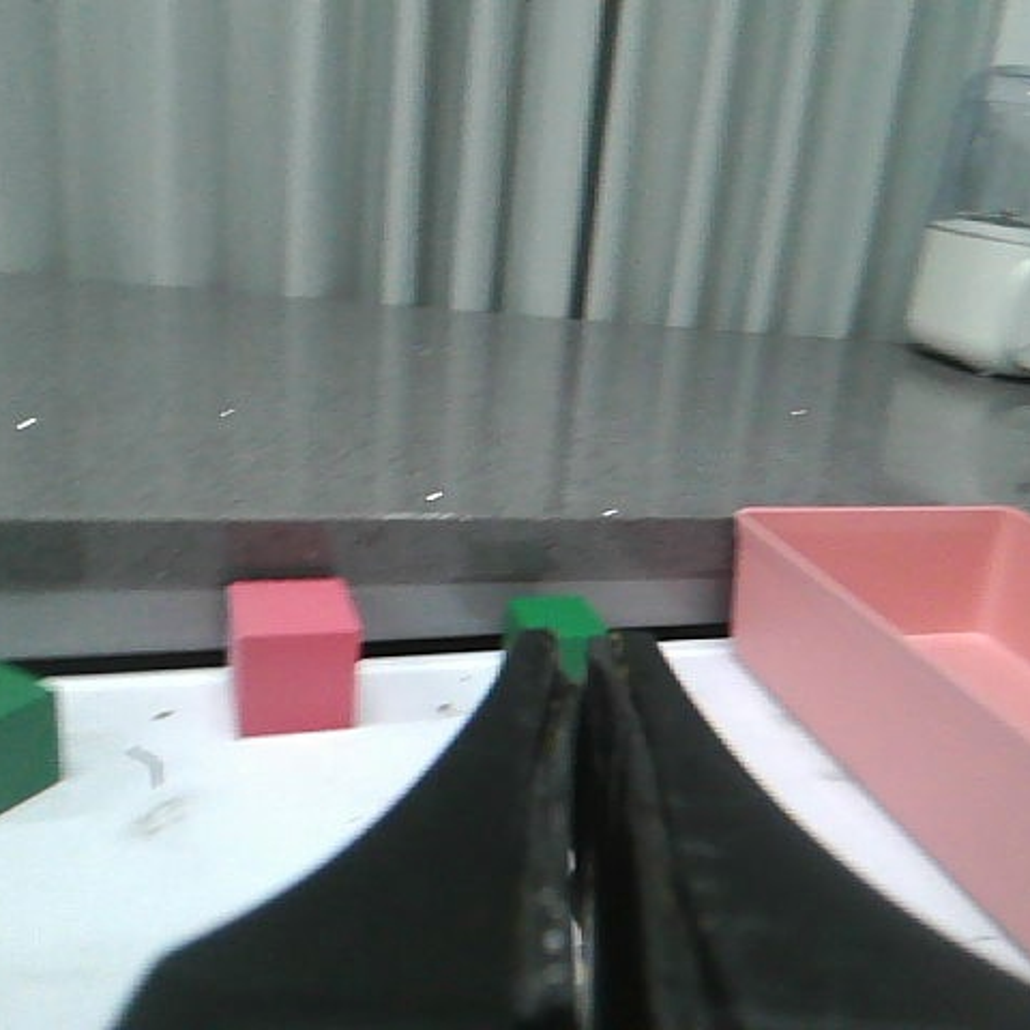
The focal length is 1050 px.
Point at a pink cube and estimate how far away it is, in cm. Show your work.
Position in the image: (290, 627)
Endpoints: (293, 579), (299, 730)
Apparent size = sqrt((299 - 293)^2 + (730 - 579)^2) = 151 px
Physical size ≈ 8.0 cm
Distance from the camera = focal length * physical size / apparent size = 1050 * 8.0 / 151 = 55.6 cm
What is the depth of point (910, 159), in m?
1.401
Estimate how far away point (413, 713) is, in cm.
58.5
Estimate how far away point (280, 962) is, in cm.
5.9
